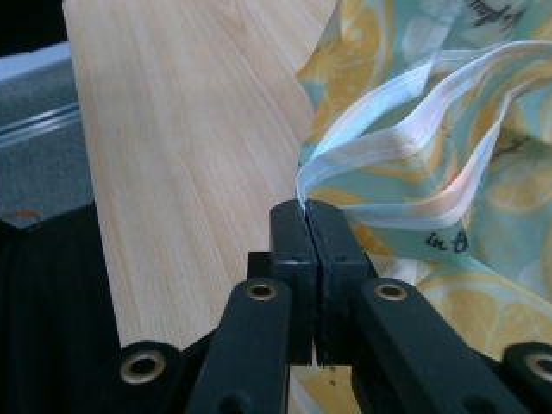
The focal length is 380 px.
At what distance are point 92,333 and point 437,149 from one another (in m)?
0.25

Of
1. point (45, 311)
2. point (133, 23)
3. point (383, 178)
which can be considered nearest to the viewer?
point (383, 178)

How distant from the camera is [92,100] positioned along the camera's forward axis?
9.92 inches

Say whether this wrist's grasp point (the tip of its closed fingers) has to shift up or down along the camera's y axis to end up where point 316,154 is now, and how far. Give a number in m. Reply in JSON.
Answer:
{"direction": "up", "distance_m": 0.024}

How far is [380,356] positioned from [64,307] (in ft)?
0.90

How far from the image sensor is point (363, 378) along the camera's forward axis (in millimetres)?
70

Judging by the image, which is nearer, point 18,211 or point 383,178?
point 383,178

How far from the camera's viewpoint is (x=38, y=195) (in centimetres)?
101.8

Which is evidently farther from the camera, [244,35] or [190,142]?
[244,35]

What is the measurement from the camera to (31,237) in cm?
31.4

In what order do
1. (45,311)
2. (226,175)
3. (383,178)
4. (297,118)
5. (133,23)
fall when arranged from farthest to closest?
(133,23), (45,311), (297,118), (226,175), (383,178)

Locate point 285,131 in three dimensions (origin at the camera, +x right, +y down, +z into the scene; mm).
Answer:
(6, -44, 222)

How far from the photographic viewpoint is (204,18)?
0.30 m

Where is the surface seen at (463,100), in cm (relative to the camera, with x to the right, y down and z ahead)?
(6.8, -3.8, 13.6)

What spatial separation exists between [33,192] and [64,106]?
0.34 metres

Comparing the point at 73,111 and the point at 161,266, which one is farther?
the point at 73,111

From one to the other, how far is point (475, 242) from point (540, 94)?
0.216ft

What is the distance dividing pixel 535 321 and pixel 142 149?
0.681 ft

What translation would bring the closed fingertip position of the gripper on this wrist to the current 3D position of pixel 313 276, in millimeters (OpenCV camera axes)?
(1, 8, -32)

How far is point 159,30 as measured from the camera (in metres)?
0.29

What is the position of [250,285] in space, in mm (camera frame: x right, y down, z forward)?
(-5, 15, 73)

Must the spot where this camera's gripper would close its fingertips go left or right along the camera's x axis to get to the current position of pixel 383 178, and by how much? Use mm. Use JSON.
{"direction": "right", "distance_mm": 27}

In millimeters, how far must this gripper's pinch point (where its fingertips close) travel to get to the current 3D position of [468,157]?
74

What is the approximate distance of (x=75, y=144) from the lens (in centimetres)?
111.4

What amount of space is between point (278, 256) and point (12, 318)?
0.26 m

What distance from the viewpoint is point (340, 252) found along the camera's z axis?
8.2 cm

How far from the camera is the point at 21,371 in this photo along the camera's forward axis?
23.8 centimetres
